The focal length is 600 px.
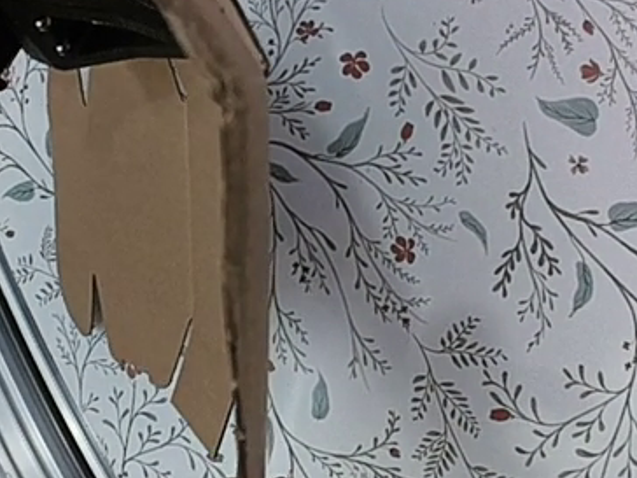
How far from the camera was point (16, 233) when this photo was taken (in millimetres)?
392

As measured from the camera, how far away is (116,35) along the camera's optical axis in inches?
8.53

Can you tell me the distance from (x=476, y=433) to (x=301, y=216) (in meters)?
0.15

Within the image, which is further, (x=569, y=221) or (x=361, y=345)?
(x=361, y=345)

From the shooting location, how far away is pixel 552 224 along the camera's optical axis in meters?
0.29

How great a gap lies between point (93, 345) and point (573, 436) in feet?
0.97

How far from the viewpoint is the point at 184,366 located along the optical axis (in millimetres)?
339

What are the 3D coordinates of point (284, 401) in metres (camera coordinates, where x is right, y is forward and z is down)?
(-0.018, 0.333, 0.093)

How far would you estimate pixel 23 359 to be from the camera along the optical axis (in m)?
0.39

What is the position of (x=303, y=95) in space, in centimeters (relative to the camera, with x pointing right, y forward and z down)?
(-0.8, 33.0, -8.0)

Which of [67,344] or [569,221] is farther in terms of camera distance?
[67,344]

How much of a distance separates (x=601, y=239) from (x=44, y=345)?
1.173 ft

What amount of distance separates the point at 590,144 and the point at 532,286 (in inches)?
3.08

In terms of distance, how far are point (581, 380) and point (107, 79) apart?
0.30 metres

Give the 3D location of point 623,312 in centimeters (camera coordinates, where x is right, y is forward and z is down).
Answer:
(15.7, 28.0, 3.9)

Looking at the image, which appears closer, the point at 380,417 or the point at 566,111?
the point at 566,111

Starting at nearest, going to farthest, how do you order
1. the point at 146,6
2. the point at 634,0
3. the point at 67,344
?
the point at 146,6 → the point at 634,0 → the point at 67,344

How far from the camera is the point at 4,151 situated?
1.304 feet

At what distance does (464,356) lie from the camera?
0.30 m

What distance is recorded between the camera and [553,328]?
29.1 centimetres

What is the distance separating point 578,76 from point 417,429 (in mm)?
205

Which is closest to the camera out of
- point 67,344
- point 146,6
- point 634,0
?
point 146,6

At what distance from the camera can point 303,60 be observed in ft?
1.08
